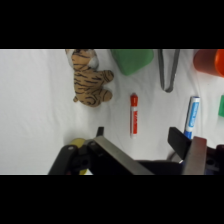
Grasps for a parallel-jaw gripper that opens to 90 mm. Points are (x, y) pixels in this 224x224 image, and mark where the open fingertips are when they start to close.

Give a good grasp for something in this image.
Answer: [[126, 118], [141, 117]]

